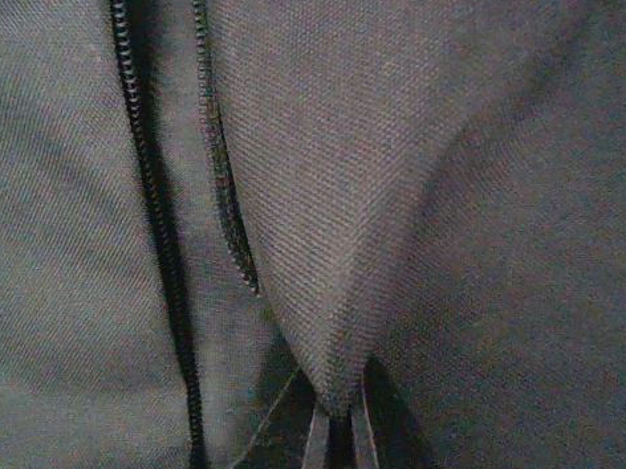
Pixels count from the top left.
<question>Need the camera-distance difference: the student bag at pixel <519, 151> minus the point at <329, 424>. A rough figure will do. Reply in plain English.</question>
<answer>I'd say 4 cm.</answer>
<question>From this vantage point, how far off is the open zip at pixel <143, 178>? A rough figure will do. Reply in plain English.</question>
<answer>Maybe 11 cm.</answer>
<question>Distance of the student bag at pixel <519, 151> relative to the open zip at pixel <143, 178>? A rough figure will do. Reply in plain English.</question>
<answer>They're about 9 cm apart.</answer>
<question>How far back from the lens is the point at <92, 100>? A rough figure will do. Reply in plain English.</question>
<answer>11 cm, roughly.</answer>
